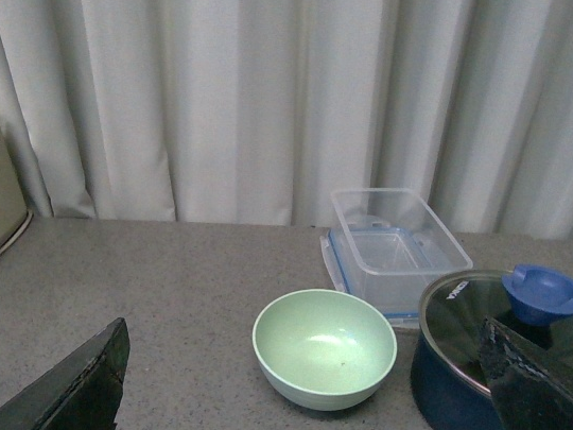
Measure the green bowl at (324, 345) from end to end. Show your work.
Actual span ≈ 13.0 cm
Edge pixels: (272, 301), (373, 392)
Span in pixels = √((373 - 272)² + (392 - 301)²) = 136 px
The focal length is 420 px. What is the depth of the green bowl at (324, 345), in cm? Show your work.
Depth = focal length · actual span / span in pixels = 420 · 13.0 / 136 = 40.1 cm
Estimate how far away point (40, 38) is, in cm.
53.8
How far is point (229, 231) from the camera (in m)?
0.666
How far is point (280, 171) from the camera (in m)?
0.637
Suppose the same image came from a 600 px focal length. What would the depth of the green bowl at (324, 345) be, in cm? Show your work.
Depth = focal length · actual span / span in pixels = 600 · 13.0 / 136 = 57.4 cm
